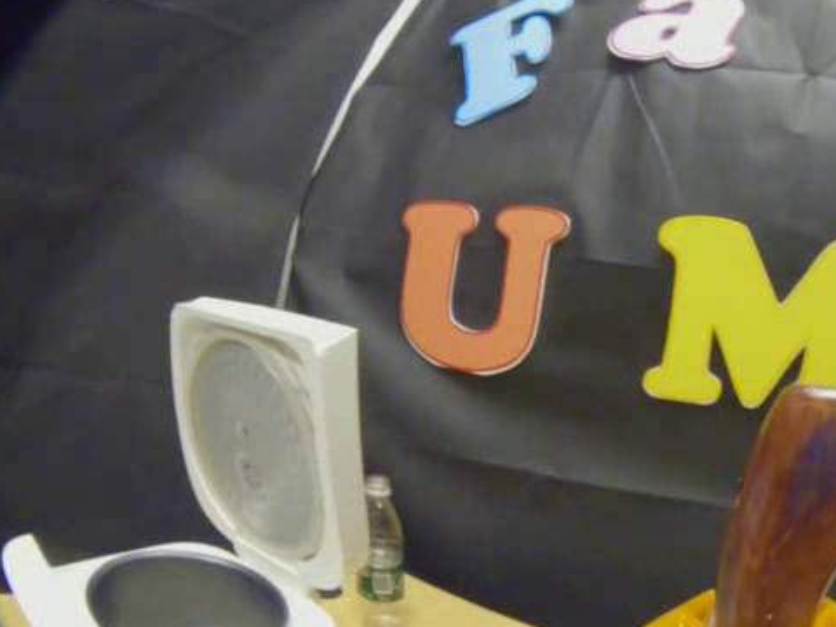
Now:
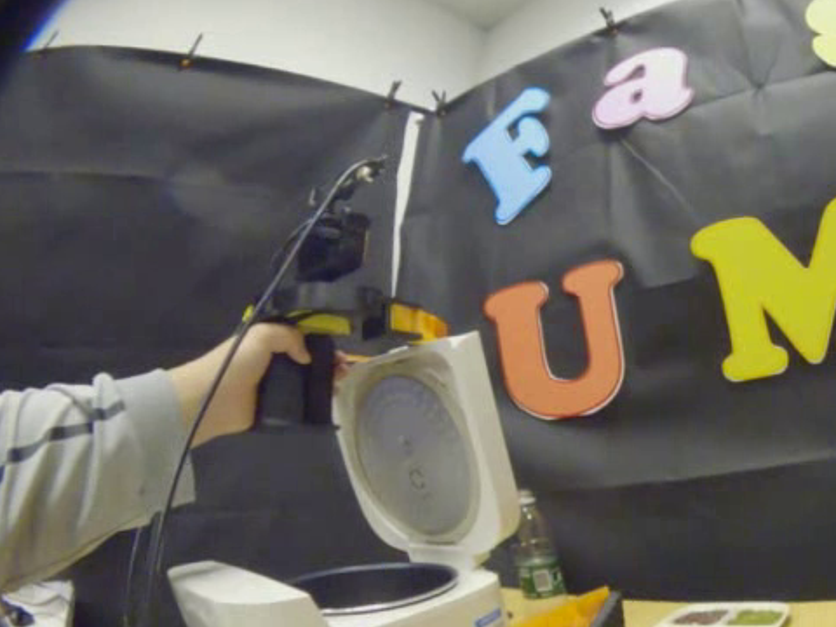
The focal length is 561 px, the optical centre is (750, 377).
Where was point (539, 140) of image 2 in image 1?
[539, 44]
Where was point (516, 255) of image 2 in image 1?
[459, 165]
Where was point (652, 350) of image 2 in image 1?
[571, 331]
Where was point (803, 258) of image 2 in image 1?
[780, 291]
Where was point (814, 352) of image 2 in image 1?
[751, 396]
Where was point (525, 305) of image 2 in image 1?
[447, 228]
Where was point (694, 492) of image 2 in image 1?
[564, 503]
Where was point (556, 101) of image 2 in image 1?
[578, 9]
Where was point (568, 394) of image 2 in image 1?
[465, 345]
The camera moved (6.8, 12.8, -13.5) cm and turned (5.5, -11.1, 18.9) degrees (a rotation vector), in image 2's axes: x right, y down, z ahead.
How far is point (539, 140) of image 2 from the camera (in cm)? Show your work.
In image 1: (539, 44)
Lens distortion: too large to triangulate
Estimated depth ≈ 111.6 cm
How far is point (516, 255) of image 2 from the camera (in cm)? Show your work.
In image 1: (459, 165)
Lens distortion: too large to triangulate
Estimated depth ≈ 108.2 cm
